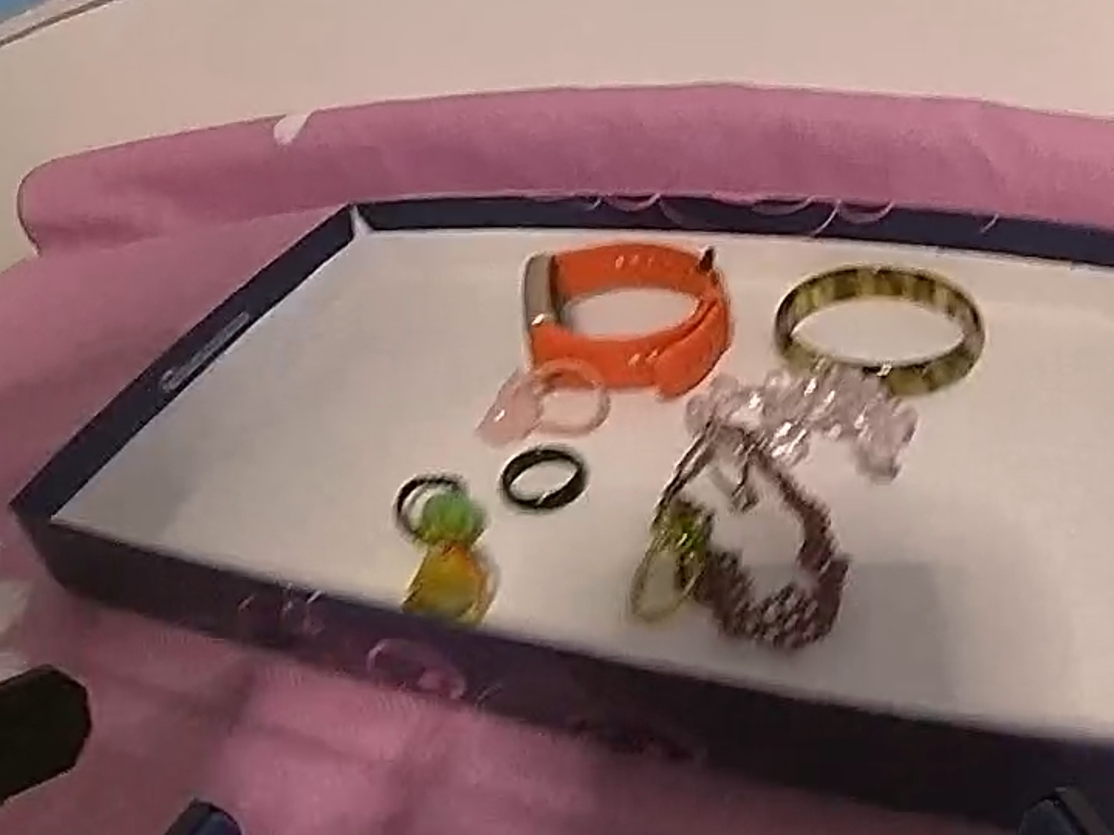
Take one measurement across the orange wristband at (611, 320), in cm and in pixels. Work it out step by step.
True span ≈ 5.7 cm
Endpoints: (526, 320), (729, 320)
Span in pixels = 729 − 526 = 203 px
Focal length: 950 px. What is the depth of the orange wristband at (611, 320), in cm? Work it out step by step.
Distance = focal length × true span / span in pixels = 950 × 5.7 / 203 = 26.7 cm
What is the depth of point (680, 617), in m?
0.203
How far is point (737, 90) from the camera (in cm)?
34.3
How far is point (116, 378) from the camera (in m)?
0.332
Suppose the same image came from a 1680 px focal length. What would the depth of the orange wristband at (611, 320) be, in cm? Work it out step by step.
Distance = focal length × true span / span in pixels = 1680 × 5.7 / 203 = 47.2 cm
